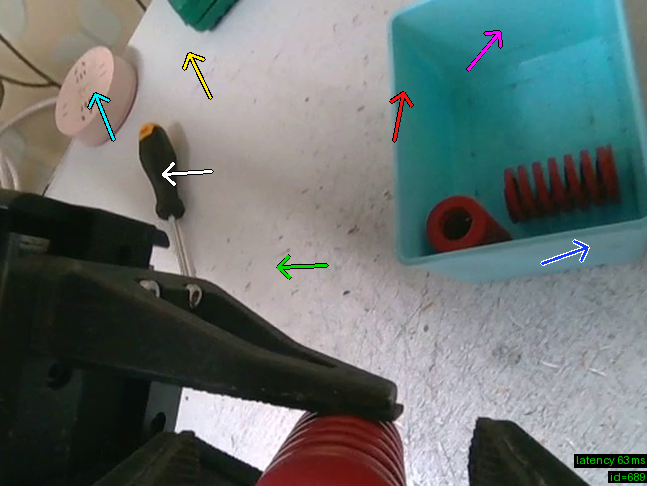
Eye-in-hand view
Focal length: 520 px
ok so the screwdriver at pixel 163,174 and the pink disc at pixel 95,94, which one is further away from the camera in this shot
the pink disc
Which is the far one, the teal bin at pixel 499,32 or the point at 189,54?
the point at 189,54
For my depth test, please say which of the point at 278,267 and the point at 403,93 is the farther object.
the point at 278,267
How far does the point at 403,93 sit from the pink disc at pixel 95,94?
37.5 cm
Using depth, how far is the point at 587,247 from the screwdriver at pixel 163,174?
34.4 cm
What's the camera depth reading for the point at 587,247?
21.6 cm
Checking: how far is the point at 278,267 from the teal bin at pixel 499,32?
20.2 cm
